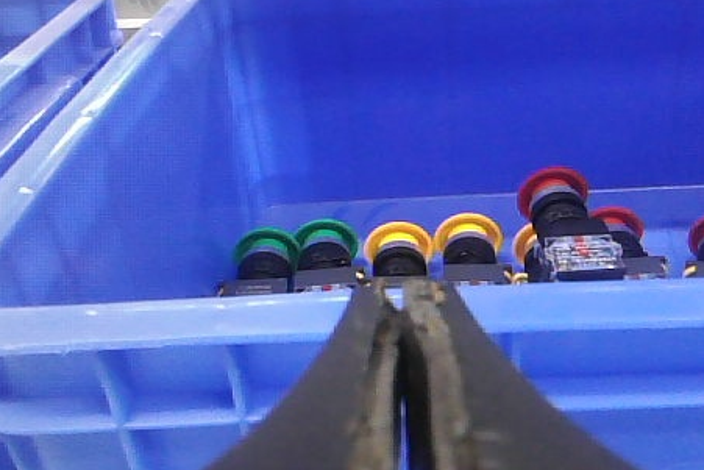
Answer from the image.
What lateral correction lines the TCP up with the blue crate @ (88, 313)?
(A) left: 6.8 centimeters (B) right: 6.8 centimeters
Answer: (A) left: 6.8 centimeters
Along the approach axis only, how far from the fingertips to the blue crate @ (88, 313)?
(A) 5.4 centimeters (B) 10.3 centimeters
Answer: (A) 5.4 centimeters
